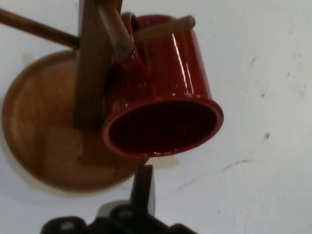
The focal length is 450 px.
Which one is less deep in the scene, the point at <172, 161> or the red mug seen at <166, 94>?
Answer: The red mug seen at <166, 94>, by the look of it.
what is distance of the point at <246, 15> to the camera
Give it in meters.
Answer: Maybe 0.556m.
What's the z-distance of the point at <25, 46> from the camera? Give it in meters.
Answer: The camera is 0.479m from the point at <25, 46>.
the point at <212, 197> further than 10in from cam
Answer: Yes
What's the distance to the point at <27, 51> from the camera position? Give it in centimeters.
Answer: I'd say 47.7cm.
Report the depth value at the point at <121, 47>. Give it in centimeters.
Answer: Approximately 21.3cm.
